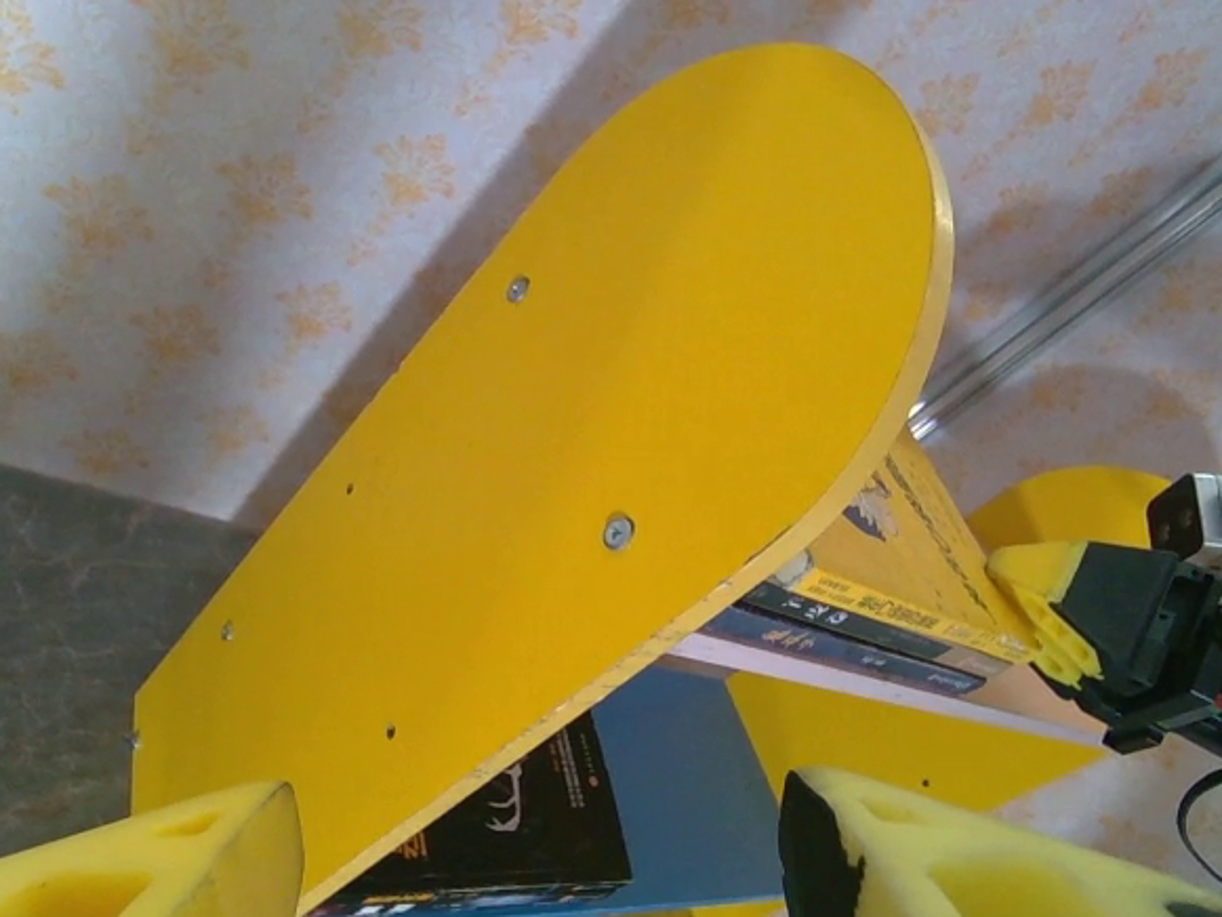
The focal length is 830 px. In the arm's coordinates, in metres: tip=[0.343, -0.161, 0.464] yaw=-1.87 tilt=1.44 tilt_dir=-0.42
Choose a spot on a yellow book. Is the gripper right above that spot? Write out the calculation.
Yellow book: at (897, 562)
Where the gripper would land: below the picture
Gap right in the picture ≈ 0.166 m
Gap up in the picture ≈ 0.176 m
Picture right, in the arm's axes = (cos(yaw), sin(yaw)) = (cos(-1.87), sin(-1.87)) = (-0.295, -0.956)
Picture up, in the arm's axes = (-sin(yaw), cos(yaw)) = (0.956, -0.295)
Move = gap right × picture right + gap up × picture up = 0.166 × (-0.295, -0.956) + 0.176 × (0.956, -0.295) = (0.119, -0.211) m
Target = tip + move = (0.343, -0.161) + (0.119, -0.211) = (0.462, -0.372) m
Length of the move = √(0.119² + (-0.211)²) = 0.242 m
Lined up (within 0.02 m)? 0.242 ≥ 0.02, so no
